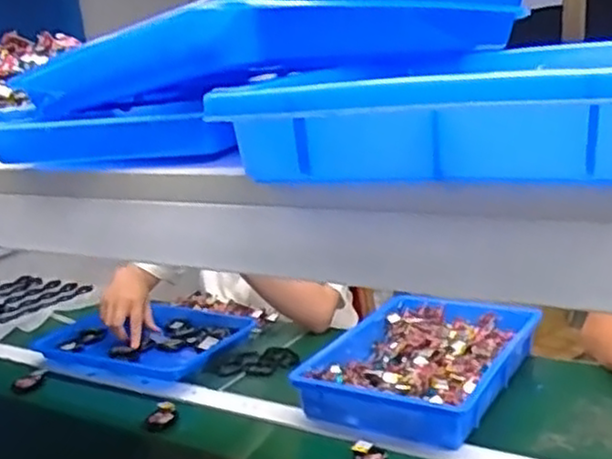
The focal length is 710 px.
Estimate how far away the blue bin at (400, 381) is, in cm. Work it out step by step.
Edges: (290, 383), (540, 311)
Physical size ≈ 38.2 cm
Size in the image = √((540 - 290)² + (383 - 311)²) = 260 px
Distance from the camera = focal length × physical size / size in the image = 710 × 38.2 / 260 = 104.3 cm
